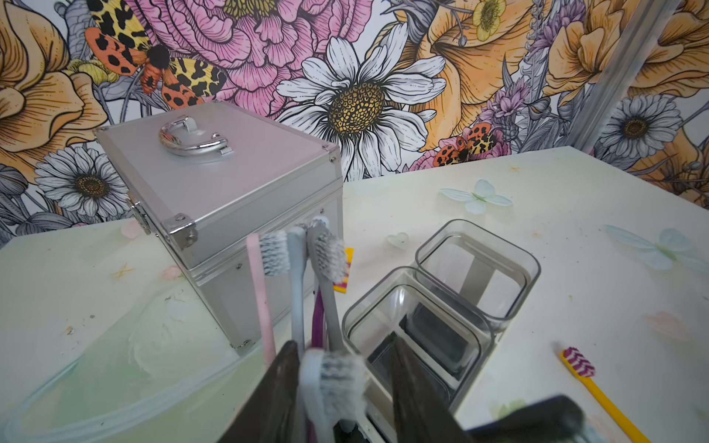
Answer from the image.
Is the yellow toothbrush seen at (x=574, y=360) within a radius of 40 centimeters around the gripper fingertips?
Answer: yes
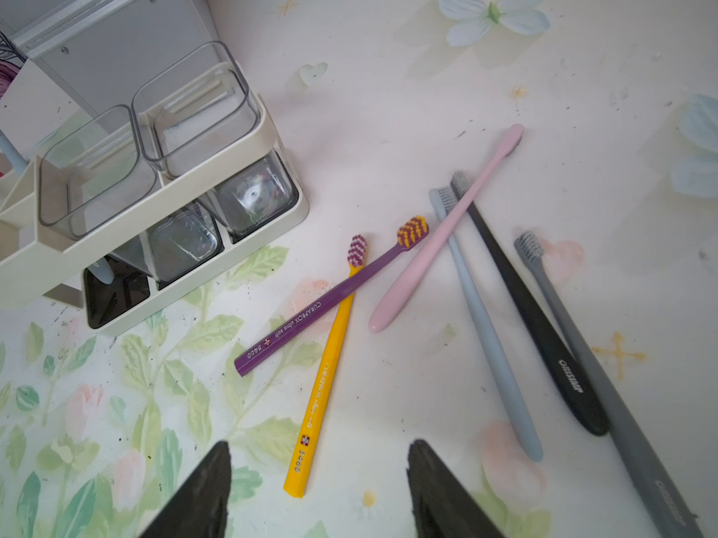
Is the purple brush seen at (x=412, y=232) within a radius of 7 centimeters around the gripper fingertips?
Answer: no
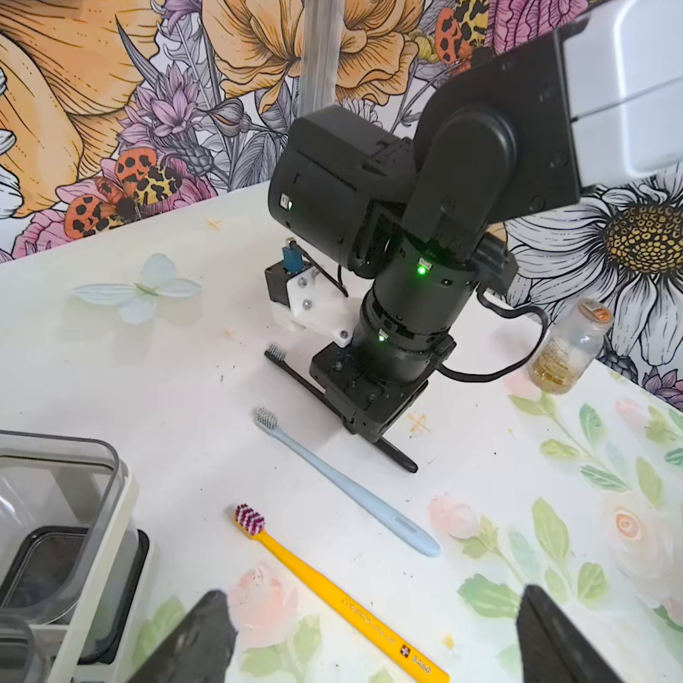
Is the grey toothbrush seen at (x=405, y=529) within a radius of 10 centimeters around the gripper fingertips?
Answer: no
